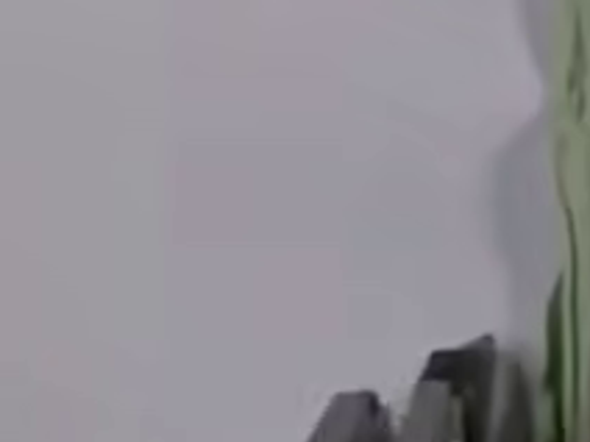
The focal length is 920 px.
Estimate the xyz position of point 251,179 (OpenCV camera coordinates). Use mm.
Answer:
(-13, -15, 329)

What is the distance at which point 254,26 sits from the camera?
15.70 inches

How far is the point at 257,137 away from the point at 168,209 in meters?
0.045

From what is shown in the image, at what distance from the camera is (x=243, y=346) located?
27.6 cm

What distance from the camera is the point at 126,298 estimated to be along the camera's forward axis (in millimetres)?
294

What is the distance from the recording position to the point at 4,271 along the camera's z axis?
12.09 inches

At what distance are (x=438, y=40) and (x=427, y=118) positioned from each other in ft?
0.178

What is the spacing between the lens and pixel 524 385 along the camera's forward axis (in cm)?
26.0

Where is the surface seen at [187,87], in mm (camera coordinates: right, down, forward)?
(-39, -52, 370)

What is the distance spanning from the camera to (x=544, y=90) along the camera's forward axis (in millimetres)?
349

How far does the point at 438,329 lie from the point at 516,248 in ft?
0.134

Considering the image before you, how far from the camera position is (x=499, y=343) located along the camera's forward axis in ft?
0.875

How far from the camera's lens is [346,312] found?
0.924 ft

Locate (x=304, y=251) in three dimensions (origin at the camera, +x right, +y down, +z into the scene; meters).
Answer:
(0.004, 0.009, 0.301)

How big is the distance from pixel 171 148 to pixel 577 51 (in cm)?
16.4

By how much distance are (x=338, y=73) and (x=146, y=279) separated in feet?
0.394

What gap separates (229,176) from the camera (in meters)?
0.330

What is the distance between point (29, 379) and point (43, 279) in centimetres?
3.7
